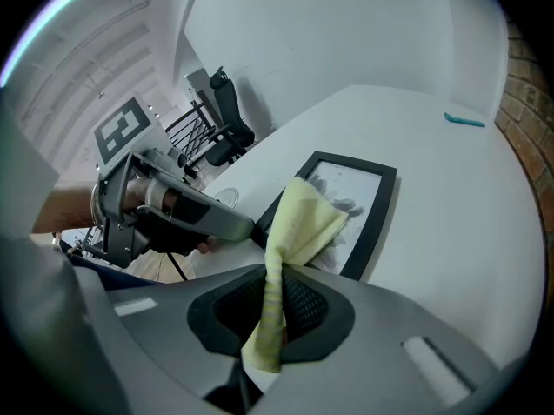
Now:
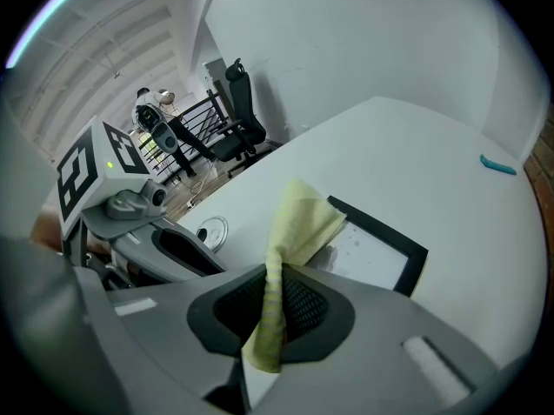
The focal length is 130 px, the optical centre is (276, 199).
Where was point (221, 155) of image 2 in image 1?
[213, 160]
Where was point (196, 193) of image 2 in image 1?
hidden
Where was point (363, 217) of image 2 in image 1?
[341, 158]
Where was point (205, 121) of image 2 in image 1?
[193, 132]
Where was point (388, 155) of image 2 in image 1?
[359, 123]
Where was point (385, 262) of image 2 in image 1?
[365, 182]
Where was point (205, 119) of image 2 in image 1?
[192, 130]
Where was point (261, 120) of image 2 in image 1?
[248, 123]
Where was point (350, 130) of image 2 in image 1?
[328, 113]
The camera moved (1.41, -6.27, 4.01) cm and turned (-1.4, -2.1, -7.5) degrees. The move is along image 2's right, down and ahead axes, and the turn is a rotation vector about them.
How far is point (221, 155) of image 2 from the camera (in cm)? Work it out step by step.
Match in image 1: (213, 160)
Lens distortion: small
Without the rotation = (213, 160) rotated by (1.4, 2.1, 7.5) degrees = (224, 150)
Shift in y = 150 − 155 = -5 px, too small to triangulate
Depth ≈ 116.7 cm
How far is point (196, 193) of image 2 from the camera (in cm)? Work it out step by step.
Match in image 1: hidden, so can't triangulate
Depth ≈ 179.3 cm
